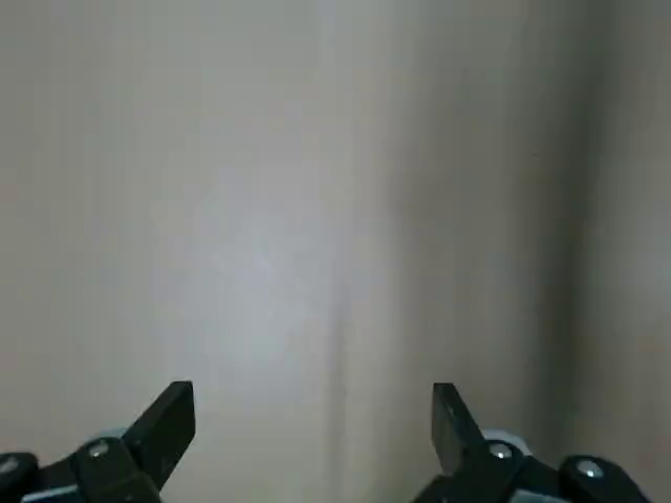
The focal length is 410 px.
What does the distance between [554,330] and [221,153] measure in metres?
0.563

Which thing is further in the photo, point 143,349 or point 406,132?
point 143,349

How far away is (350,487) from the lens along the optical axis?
0.665 meters

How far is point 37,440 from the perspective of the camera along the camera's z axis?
0.661m

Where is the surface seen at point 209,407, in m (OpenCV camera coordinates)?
(-0.205, 0.239, 0.647)

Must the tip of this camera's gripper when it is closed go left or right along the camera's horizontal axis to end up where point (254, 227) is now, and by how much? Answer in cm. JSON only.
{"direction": "left", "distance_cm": 11.4}

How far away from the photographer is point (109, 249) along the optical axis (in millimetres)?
609

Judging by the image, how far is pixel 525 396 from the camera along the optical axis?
2.082 feet

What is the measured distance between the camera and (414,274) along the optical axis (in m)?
0.608

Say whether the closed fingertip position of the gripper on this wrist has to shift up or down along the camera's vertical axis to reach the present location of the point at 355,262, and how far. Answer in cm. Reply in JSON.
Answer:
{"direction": "up", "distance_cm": 4.3}

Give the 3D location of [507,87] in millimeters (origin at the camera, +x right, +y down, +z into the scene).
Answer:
(239, -238, 565)

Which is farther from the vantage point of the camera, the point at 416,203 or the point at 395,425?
the point at 395,425

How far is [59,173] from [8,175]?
0.247 ft

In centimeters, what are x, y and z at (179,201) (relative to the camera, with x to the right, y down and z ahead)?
(-23.2, -8.2, 59.7)

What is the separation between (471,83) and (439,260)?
25.4 cm

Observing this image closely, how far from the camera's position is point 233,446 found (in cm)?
65.7

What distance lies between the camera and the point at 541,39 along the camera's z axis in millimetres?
555

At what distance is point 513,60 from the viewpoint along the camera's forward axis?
22.04 inches

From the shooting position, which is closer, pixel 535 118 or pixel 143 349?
pixel 535 118

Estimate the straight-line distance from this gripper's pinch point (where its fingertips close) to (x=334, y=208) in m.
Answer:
0.456

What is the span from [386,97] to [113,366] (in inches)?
22.96

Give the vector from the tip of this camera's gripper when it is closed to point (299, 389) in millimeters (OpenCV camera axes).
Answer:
(-51, 157, 483)

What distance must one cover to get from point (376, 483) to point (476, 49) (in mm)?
679

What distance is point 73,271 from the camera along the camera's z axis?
61.6 cm

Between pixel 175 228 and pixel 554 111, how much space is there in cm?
57.1
